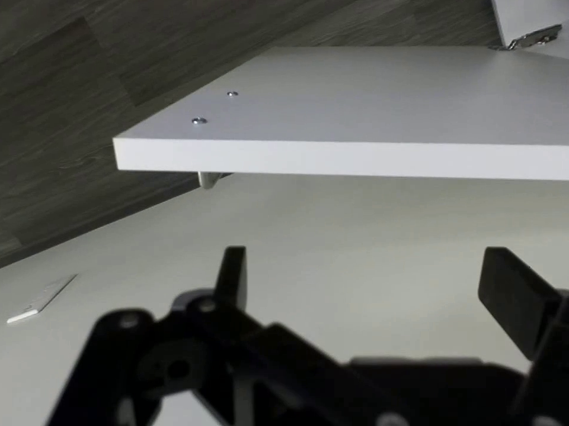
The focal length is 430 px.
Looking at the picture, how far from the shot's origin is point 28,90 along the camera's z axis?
1078mm

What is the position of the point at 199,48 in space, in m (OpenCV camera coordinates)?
(-0.197, -0.383, 1.009)

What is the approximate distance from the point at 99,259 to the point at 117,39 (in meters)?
0.52

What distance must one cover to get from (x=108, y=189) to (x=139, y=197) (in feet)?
0.28

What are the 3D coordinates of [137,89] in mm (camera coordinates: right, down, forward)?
(-358, -302, 1056)

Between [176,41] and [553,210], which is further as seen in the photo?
[176,41]

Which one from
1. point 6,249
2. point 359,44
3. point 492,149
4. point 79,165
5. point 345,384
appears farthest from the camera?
point 6,249

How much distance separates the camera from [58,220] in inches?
48.20

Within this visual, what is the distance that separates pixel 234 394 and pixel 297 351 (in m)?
0.02

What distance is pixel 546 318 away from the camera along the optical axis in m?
0.12

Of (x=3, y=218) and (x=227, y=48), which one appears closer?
(x=227, y=48)

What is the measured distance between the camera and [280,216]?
0.69 m

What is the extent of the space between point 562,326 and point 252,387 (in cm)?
7.1

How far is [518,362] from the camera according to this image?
0.28 metres

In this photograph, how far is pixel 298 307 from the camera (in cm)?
43.1

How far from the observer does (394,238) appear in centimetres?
48.9

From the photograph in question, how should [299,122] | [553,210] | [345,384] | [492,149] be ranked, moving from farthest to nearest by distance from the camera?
[553,210] → [299,122] → [492,149] → [345,384]

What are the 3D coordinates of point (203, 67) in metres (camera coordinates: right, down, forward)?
(-0.192, -0.345, 1.025)

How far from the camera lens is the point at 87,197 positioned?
1187 mm

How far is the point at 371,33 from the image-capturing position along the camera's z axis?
0.98 meters

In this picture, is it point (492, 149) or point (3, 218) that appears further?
point (3, 218)

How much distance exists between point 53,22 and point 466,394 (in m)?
1.19
